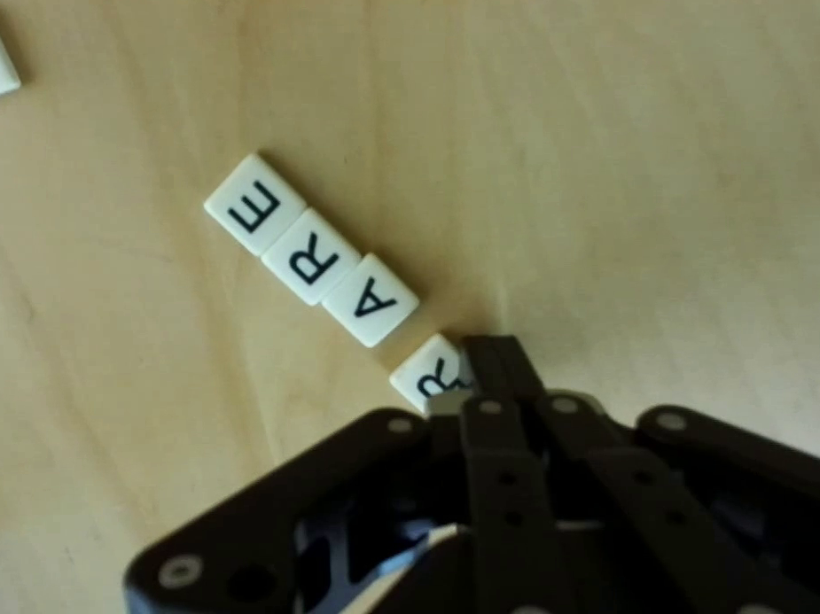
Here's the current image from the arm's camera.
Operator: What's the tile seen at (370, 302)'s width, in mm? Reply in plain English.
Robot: 18 millimetres or so.
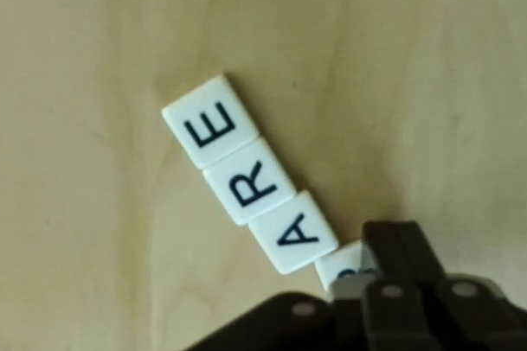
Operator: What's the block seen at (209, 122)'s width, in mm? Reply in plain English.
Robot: 18 millimetres or so.
